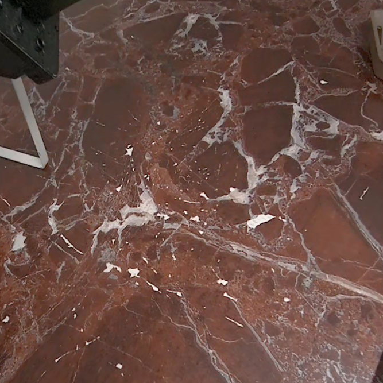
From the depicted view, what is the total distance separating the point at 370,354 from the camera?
0.34m

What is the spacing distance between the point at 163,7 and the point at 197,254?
38.1cm

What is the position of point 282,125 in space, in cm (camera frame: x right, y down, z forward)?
(9.4, -6.6, 47.9)

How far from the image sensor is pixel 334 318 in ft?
1.17

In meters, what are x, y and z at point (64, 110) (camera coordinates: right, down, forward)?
(-0.162, -0.095, 0.477)

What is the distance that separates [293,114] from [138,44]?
225 mm

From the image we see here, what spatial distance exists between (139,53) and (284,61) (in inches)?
7.28

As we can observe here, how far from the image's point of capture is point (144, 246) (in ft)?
1.24

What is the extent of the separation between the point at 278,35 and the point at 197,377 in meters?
0.43

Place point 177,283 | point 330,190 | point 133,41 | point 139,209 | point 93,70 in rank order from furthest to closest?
1. point 133,41
2. point 93,70
3. point 330,190
4. point 139,209
5. point 177,283

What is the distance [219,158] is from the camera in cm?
44.8

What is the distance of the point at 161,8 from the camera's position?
0.60 metres

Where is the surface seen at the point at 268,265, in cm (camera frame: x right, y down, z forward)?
(6.6, 6.6, 37.9)

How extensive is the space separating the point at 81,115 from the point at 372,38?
0.36 meters

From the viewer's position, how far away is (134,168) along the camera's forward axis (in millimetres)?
433

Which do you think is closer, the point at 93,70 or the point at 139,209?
the point at 139,209

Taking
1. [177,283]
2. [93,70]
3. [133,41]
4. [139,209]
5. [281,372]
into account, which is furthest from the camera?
[133,41]

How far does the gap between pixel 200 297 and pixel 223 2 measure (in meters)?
0.42

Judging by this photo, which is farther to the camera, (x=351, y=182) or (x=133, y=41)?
(x=133, y=41)

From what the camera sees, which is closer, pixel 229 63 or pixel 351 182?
pixel 351 182

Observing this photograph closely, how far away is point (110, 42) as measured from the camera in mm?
553

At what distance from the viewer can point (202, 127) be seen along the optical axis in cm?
47.2

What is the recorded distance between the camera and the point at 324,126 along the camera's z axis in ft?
1.58
